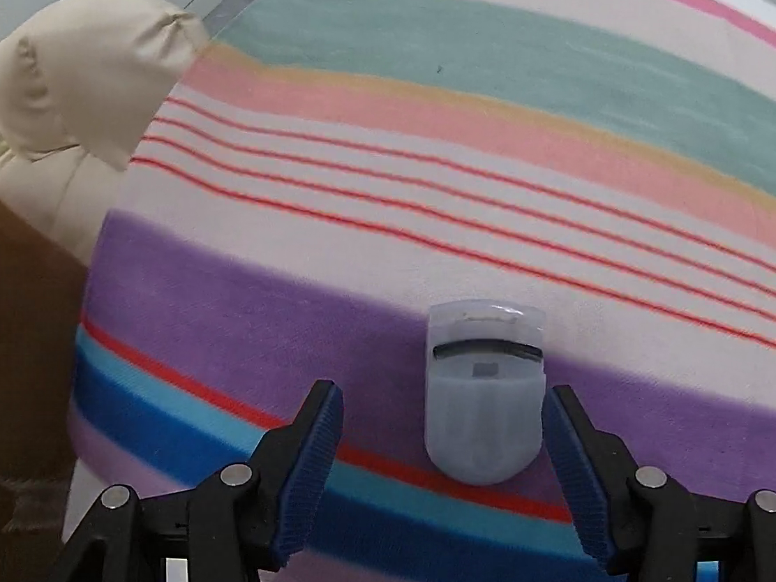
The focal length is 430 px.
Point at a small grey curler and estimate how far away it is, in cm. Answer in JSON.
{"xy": [483, 393], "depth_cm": 12.9}
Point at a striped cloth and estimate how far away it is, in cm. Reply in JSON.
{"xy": [507, 135], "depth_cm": 17.8}
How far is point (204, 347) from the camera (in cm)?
14.6
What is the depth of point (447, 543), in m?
0.122
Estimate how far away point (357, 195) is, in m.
0.168
